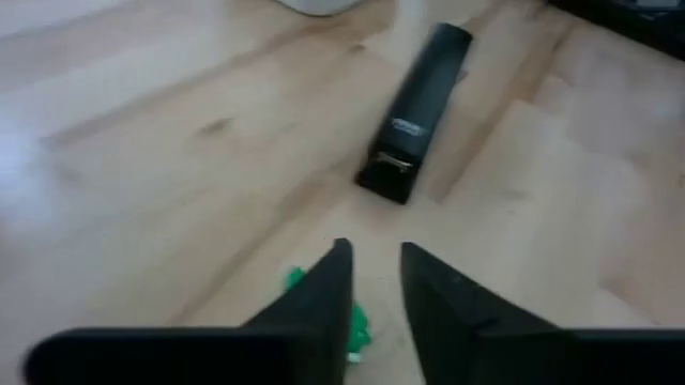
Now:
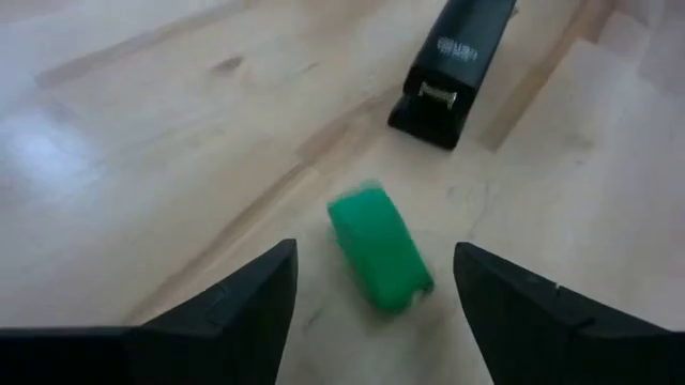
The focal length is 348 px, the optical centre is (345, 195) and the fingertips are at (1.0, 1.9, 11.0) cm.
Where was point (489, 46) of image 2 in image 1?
[433, 119]
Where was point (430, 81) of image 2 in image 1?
[386, 151]
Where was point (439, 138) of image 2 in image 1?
[394, 195]
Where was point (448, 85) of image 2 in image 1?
[399, 154]
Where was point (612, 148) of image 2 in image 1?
[541, 200]
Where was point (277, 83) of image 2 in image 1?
[260, 144]
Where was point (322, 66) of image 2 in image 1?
[299, 127]
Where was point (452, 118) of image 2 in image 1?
[403, 179]
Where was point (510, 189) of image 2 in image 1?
[452, 238]
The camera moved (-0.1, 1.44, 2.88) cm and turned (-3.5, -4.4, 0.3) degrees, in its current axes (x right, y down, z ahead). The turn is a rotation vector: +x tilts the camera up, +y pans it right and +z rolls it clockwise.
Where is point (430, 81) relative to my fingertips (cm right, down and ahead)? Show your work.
Match in image 1: (386, 151)
Lens distortion: small
With the camera's turn undone = (386, 151) rotated by (3.5, 4.4, -0.3) degrees = (414, 128)
Shift in y = 128 − 81 = 47 px
Pixels from centre = 128 − 195 = -67 px
Depth = (focal length × move down − pixels from centre × move ahead) ÷ shift = (348 × 1.44 − (-67) × 2.88) ÷ 47 = (501.12 − (-192.96)) ÷ 47 = 694.08 ÷ 47 = 14.8 cm
Right of the camera = (x − centre x) × depth ÷ focal length = (430 − 345) × 14.8 ÷ 348 = 3.6 cm
Down from the camera = (y − centre y) × depth ÷ focal length = (81 − 195) × 14.8 ÷ 348 = -4.8 cm
Offset = (right, down, depth) − fingertips = (3.6, -4.8, 14.8) − (1.0, 1.9, 11.0) = (2.6, -6.7, 3.8) cm
Between the fingers? no
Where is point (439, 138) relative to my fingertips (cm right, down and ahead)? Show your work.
Match in image 1: (394, 195)
Lens distortion: small
With the camera's turn undone = (394, 195) rotated by (3.5, 4.4, -0.3) degrees = (422, 173)
Shift in y = 173 − 138 = 35 px
Pixels from centre = 173 − 195 = -22 px
Depth = (focal length × move down − pixels from centre × move ahead) ÷ shift = (348 × 1.44 − (-22) × 2.88) ÷ 35 = (501.12 − (-63.36)) ÷ 35 = 564.48 ÷ 35 = 16.1 cm
Right of the camera = (x − centre x) × depth ÷ focal length = (439 − 345) × 16.1 ÷ 348 = 4.3 cm
Down from the camera = (y − centre y) × depth ÷ focal length = (138 − 195) × 16.1 ÷ 348 = -2.6 cm
Offset = (right, down, depth) − fingertips = (4.3, -2.6, 16.1) − (1.0, 1.9, 11.0) = (3.3, -4.5, 5.1) cm
Between the fingers? no
